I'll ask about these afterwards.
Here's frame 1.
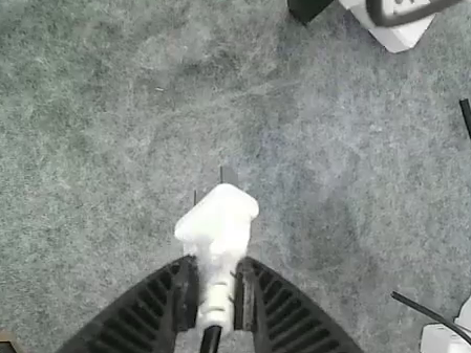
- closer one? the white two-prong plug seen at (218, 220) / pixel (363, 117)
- The white two-prong plug seen at (218, 220).
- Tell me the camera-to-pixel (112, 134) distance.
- About 25.7 cm.
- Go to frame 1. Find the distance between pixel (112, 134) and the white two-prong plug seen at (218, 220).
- About 14.4 cm.
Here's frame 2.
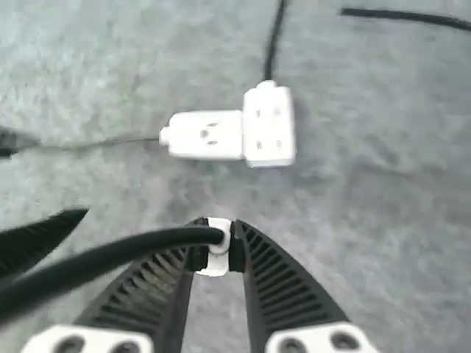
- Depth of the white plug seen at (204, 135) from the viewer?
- About 21.4 cm.
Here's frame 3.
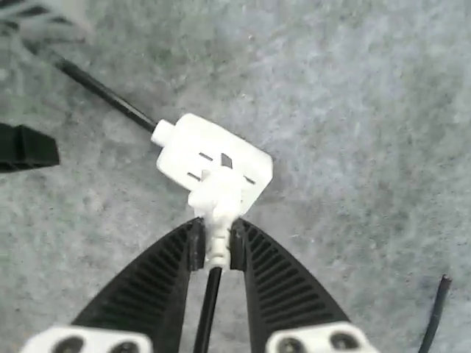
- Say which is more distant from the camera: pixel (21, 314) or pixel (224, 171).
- Pixel (21, 314).
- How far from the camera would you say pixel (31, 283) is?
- About 20.8 cm.
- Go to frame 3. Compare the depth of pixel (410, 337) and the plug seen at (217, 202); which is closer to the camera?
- The plug seen at (217, 202).
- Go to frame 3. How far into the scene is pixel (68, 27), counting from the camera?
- About 14.4 cm.
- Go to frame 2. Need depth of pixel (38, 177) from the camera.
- About 25.0 cm.
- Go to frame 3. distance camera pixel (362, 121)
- About 16.2 cm.
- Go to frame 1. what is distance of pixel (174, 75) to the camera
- About 26.2 cm.
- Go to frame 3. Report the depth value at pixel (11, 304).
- About 21.6 cm.
